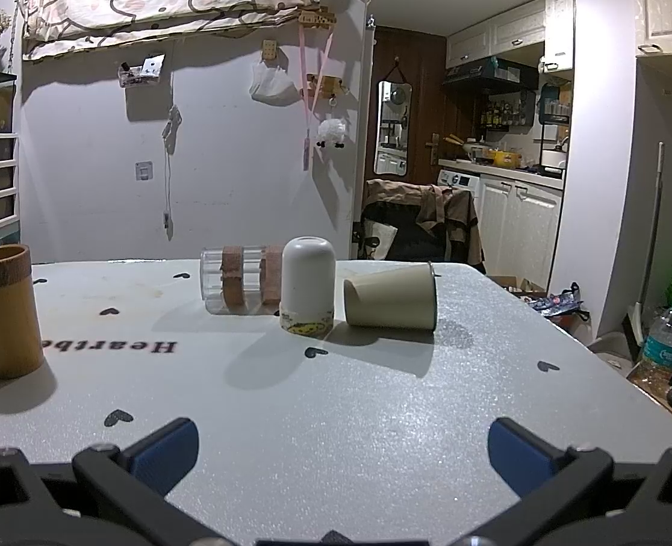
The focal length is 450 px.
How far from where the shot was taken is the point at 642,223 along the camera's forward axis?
1.50 metres

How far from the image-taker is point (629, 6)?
1263 millimetres

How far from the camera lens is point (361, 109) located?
1327mm

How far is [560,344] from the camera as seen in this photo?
0.51 meters

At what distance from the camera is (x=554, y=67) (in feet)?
6.21

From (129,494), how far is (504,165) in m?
3.04

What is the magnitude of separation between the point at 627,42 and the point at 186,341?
6.149 ft

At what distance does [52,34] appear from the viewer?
3.447ft

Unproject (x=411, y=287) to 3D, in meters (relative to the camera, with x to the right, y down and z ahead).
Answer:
(0.084, 0.016, 0.496)

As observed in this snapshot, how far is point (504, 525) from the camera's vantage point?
2.27 inches

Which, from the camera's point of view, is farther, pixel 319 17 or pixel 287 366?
pixel 319 17

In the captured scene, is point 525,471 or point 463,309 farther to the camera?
point 463,309

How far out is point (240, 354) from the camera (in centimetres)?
45.1

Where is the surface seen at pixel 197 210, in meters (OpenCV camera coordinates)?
(-0.431, -0.198, 1.348)

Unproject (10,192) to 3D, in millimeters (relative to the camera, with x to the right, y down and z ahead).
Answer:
(-1060, -285, 1162)

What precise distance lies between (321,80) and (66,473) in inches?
53.02

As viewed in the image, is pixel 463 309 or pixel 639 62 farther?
pixel 639 62

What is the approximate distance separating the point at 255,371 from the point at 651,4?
1.83 m

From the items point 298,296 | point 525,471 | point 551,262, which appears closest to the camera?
point 525,471

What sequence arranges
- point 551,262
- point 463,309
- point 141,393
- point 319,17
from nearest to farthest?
point 141,393, point 463,309, point 319,17, point 551,262

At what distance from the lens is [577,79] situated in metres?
1.72

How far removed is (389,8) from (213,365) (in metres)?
3.03

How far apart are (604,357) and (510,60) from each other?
2.06 meters
